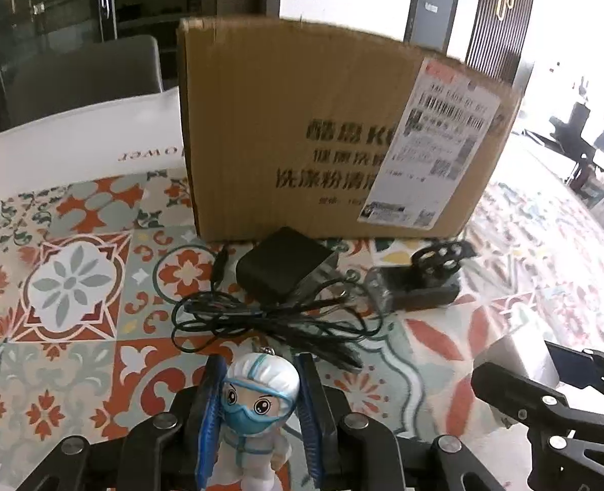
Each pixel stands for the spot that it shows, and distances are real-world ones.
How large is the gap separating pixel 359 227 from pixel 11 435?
28.6 centimetres

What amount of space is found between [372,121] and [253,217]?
0.335 ft

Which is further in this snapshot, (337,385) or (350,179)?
(350,179)

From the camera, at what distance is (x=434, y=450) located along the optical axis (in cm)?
6.3

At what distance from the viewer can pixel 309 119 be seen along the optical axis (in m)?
0.170

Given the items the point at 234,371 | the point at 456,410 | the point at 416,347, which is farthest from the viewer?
the point at 416,347

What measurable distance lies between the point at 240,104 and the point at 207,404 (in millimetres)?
144

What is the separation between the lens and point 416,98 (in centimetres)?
16.9

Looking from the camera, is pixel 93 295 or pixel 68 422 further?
pixel 93 295

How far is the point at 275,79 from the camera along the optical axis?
5.83 inches

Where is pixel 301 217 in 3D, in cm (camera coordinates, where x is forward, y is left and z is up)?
(22.2, 0.0, 2.0)

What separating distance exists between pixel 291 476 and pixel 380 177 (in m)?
0.191

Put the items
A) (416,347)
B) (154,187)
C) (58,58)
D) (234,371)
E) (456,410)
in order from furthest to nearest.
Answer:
(58,58), (154,187), (416,347), (456,410), (234,371)

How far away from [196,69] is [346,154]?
0.338 ft

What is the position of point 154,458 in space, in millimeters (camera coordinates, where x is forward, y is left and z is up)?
(53, 32, -48)

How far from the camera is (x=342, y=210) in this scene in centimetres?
22.5

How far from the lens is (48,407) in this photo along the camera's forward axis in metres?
0.118

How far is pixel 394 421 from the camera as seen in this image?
0.154 m

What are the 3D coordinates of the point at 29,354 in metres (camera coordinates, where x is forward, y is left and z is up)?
(0.137, 0.177, -0.066)

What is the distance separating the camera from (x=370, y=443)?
0.064 meters

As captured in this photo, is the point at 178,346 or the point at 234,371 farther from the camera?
the point at 178,346

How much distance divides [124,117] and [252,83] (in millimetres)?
372

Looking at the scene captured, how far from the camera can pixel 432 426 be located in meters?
0.153
